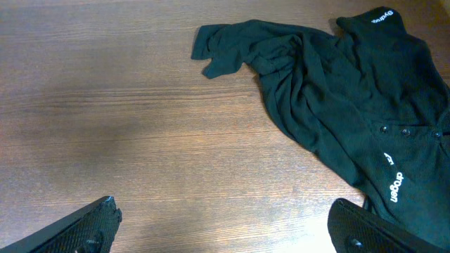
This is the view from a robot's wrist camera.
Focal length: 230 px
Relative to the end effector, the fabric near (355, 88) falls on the right.
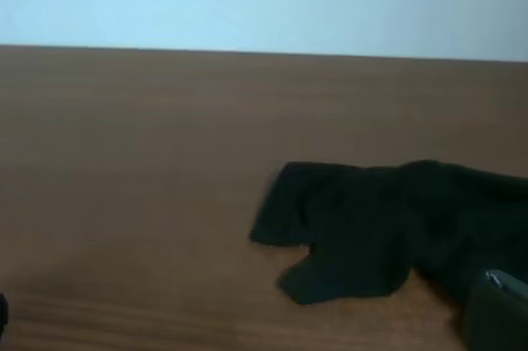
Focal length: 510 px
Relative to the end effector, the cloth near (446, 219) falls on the right.
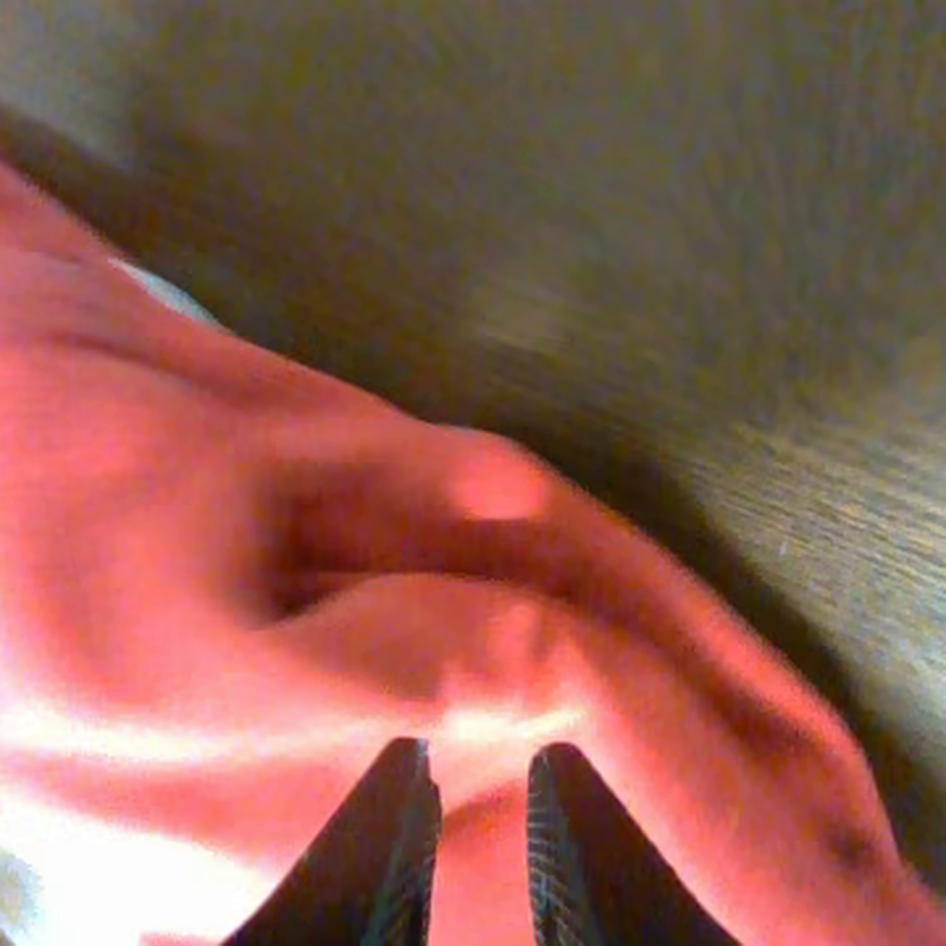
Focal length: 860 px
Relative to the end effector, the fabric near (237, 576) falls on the left.
